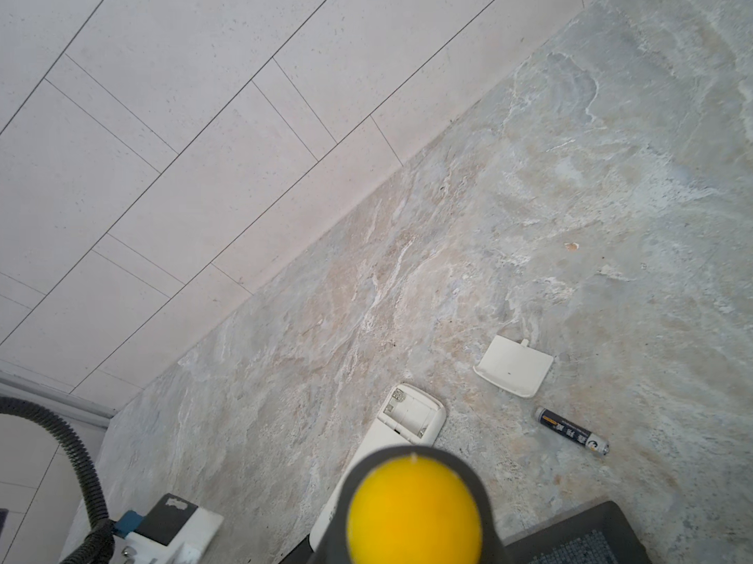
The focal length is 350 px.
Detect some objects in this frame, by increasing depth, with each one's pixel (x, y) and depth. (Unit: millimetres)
black AA battery: [573, 432]; 207 mm
white plastic battery cover: [520, 370]; 254 mm

